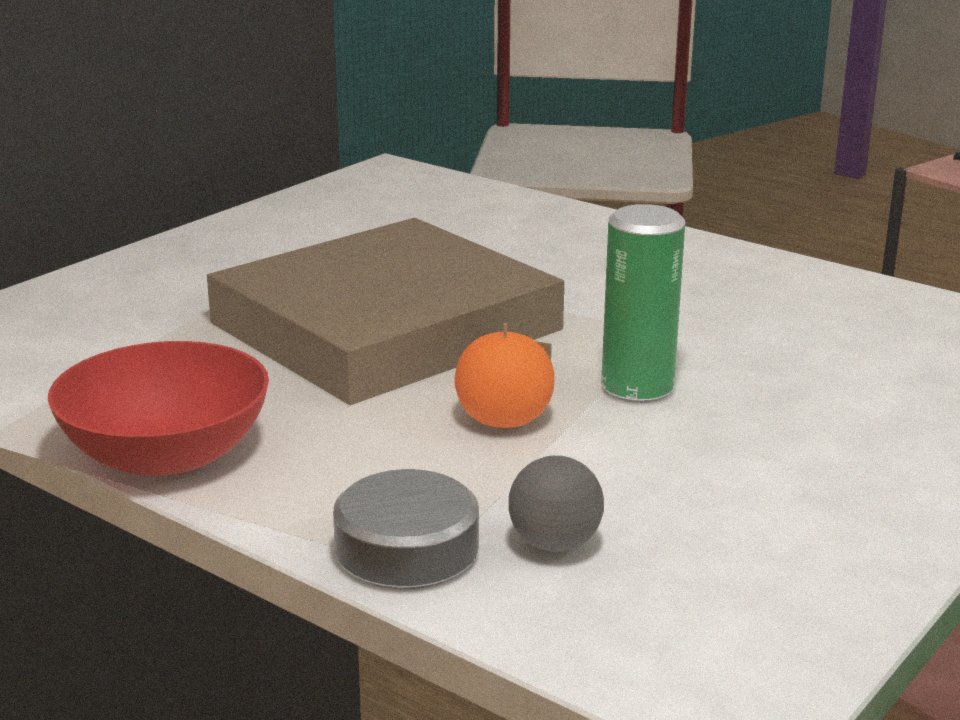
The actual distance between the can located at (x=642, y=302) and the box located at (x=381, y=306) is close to 0.204 m.
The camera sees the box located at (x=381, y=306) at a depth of 1.092 m.
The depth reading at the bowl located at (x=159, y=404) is 1.010 m.
